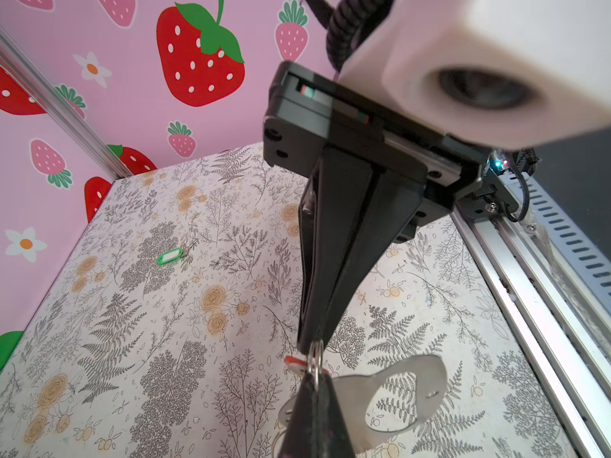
Input: Work out how far the spot at pixel <417, 330> is from the spot at pixel <272, 26>. Measure in cm. Just the number.
Output: 57.5
Input: Of the two, the spot at pixel <272, 26> and the spot at pixel <177, 330>, which is closest to the camera?
Output: spot at pixel <177, 330>
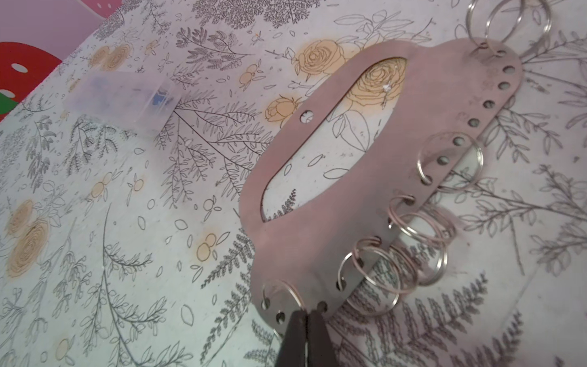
Input: Work out how far the spot at pixel <512, 65> is from the spot at pixel <470, 198>. Measure in cm. Just the number.
Output: 6.0
Input: Of the two, the spot at pixel <233, 315> and the spot at pixel <211, 198>, which is closest to the camera?
Output: spot at pixel <233, 315>
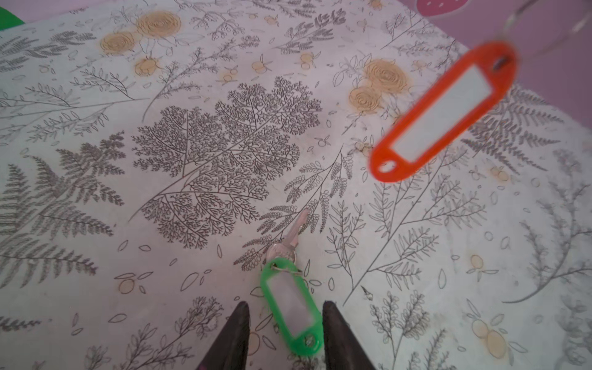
Input: Work out how far the spot at pixel <349, 194> is from the spot at pixel <128, 130>. Measure in cm. Just the number.
Output: 16.4
Input: Of the two, the spot at pixel <349, 194> and the spot at pixel <158, 19>, which is closest to the camera?
Output: spot at pixel <349, 194>
